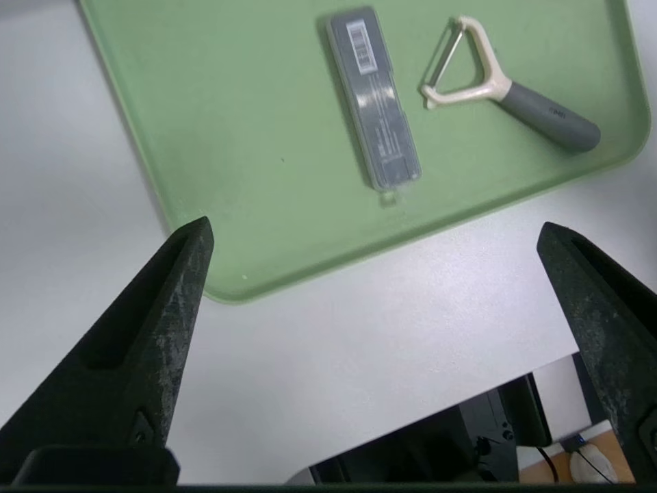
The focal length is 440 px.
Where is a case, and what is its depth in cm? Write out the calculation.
Pixel: (372, 103)
Edges: (347, 106), (396, 92)
Size in the image = sqrt((396 - 347)**2 + (106 - 92)**2) = 51 px
Real size ~ 3.6 cm
Depth = focal length * real size / size in the image = 440 * 3.6 / 51 = 31.1 cm
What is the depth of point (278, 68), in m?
0.308
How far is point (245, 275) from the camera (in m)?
0.318
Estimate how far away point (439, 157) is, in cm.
33.5
